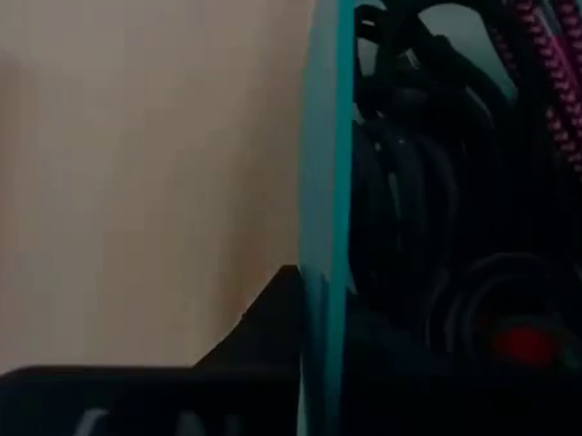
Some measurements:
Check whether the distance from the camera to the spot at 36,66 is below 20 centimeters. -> Yes.
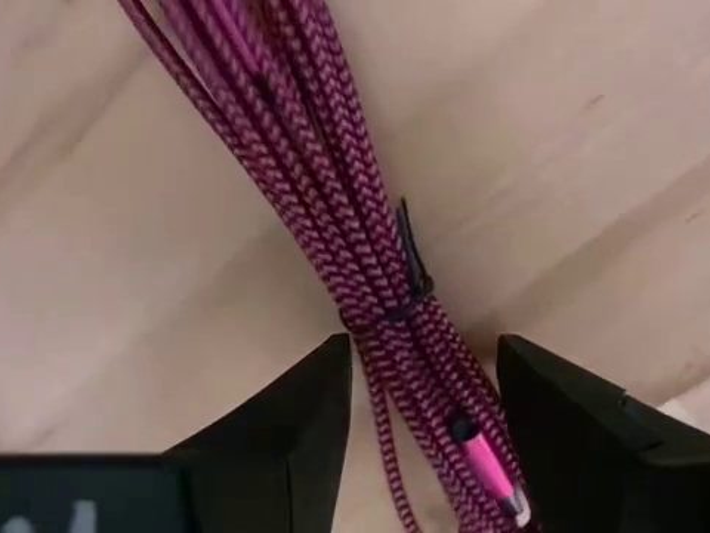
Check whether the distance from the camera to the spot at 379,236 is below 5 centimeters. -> No.
